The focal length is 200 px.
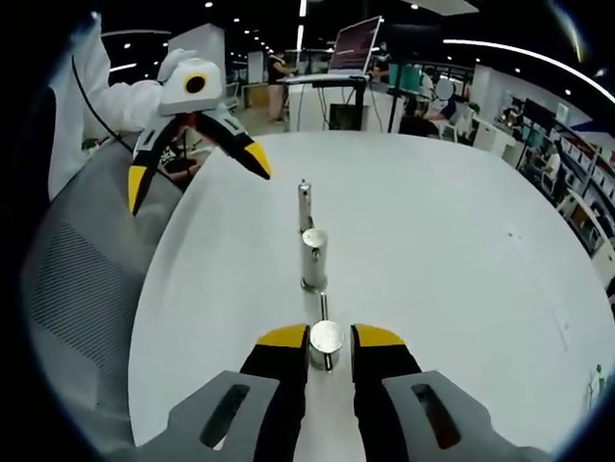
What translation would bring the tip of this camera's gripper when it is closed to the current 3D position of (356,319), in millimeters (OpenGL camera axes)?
(29, -14, -48)

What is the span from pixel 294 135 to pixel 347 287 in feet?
1.56

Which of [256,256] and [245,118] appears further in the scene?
[245,118]

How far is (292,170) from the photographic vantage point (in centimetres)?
36.4

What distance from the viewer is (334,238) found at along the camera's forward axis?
24.4 centimetres

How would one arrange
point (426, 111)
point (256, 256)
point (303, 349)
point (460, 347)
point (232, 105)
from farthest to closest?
point (232, 105) > point (426, 111) > point (256, 256) > point (460, 347) > point (303, 349)

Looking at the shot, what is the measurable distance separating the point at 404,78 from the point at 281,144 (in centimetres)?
161.5

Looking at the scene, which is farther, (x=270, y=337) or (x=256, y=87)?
(x=256, y=87)

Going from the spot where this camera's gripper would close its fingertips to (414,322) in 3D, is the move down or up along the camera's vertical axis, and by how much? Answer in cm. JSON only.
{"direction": "down", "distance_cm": 2.1}

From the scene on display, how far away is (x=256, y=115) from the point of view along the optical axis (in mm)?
3824

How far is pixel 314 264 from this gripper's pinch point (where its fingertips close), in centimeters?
5.6

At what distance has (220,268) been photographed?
0.681 ft

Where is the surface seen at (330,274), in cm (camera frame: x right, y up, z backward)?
(1.0, -4.0, -20.7)

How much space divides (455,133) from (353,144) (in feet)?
7.56

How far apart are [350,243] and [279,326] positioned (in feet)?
0.41

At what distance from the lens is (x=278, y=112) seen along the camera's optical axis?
323.2 cm

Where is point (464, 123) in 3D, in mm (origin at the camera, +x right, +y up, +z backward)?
(2253, 1757, -2227)

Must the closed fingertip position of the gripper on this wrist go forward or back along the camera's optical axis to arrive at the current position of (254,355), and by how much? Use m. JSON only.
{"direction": "back", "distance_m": 0.052}

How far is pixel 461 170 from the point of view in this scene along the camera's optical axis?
16.90 inches

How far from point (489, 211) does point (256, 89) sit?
207.65 inches

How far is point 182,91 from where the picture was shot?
0.14 meters

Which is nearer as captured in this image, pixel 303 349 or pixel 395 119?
pixel 303 349

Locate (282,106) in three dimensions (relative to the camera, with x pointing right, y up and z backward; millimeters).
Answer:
(-710, 2380, -3150)

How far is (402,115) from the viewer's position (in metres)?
1.89

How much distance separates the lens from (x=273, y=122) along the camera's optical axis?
3.31 m

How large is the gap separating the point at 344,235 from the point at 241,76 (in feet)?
18.11

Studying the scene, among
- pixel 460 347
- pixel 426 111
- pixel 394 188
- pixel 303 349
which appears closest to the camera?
pixel 303 349
